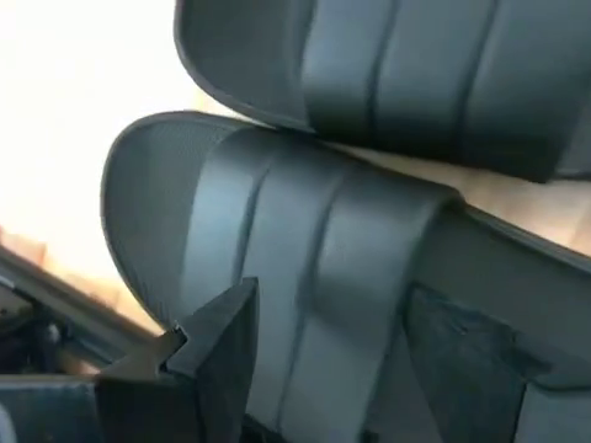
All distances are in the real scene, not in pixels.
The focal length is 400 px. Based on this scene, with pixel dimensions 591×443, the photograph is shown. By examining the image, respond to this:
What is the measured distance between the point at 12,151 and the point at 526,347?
260 millimetres

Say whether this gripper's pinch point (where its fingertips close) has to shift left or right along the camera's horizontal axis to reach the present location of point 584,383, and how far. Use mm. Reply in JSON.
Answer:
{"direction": "right", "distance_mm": 31}

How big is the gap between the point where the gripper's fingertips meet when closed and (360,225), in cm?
2.2

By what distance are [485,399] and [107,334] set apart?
191 millimetres

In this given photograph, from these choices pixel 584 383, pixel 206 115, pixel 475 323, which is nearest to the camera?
pixel 584 383

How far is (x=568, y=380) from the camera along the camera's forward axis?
0.184 feet

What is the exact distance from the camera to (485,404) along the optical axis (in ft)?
0.22

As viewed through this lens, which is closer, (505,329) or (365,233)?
(505,329)

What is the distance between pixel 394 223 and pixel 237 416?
64 mm

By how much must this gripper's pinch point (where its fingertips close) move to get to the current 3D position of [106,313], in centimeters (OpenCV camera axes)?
(-11.4, 3.0, 10.7)

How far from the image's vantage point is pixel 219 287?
0.462ft

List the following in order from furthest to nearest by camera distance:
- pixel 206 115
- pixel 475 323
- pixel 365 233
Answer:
pixel 206 115 → pixel 365 233 → pixel 475 323

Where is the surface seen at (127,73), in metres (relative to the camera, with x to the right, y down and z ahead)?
(-0.082, -0.073, 0.195)

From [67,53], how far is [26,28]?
2.8 cm

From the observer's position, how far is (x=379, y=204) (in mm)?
115

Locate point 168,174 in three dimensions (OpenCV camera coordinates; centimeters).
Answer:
(-6.1, -2.3, 19.0)

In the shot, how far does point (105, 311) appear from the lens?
0.710ft

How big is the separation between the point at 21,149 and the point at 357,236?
0.20 metres

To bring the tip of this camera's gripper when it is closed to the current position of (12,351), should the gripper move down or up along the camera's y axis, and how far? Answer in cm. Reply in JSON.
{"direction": "down", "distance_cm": 4.4}

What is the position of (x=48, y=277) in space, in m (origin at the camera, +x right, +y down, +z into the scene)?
(-0.142, 0.032, 0.228)

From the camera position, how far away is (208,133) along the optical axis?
0.587 feet

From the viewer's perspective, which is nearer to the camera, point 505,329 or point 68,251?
point 505,329

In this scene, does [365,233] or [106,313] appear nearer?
[365,233]

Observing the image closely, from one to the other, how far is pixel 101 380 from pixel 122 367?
28 millimetres

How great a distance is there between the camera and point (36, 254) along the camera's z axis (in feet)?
0.76

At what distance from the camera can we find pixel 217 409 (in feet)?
0.22

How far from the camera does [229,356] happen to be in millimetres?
74
